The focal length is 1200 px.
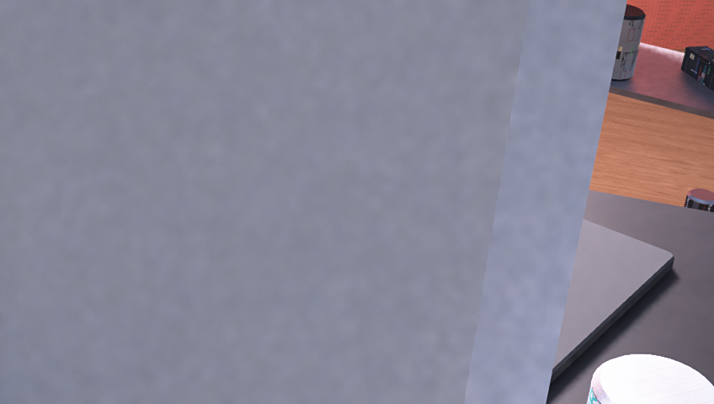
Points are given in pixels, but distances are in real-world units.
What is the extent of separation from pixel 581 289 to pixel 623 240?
0.333 feet

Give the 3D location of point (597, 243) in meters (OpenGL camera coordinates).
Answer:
(0.205, -0.036, -1.026)

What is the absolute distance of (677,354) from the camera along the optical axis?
907mm

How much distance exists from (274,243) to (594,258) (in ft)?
2.484

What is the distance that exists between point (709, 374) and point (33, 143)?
29.77 inches

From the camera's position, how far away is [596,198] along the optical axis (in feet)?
3.712

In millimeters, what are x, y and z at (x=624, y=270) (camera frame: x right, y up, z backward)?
(220, -56, -989)

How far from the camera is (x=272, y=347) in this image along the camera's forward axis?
0.960ft

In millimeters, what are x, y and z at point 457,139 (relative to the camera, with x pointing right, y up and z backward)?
(27, 17, -318)

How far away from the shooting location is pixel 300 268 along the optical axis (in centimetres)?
28.9

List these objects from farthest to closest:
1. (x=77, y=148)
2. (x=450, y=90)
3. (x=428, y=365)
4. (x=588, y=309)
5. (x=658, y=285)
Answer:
(x=658, y=285)
(x=588, y=309)
(x=428, y=365)
(x=450, y=90)
(x=77, y=148)

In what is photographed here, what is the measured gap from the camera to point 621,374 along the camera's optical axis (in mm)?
683

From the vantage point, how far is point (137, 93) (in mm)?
230

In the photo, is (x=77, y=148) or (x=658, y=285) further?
(x=658, y=285)

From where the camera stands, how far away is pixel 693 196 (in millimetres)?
2005

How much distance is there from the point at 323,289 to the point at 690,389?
43.3cm

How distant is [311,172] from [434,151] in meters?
0.046

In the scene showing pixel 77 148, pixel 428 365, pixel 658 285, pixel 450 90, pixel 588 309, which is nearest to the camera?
pixel 77 148

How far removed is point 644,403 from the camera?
0.660 meters

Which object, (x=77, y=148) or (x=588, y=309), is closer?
(x=77, y=148)

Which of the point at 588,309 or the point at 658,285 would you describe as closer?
the point at 588,309

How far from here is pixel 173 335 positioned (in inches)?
10.40

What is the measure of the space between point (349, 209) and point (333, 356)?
43 millimetres
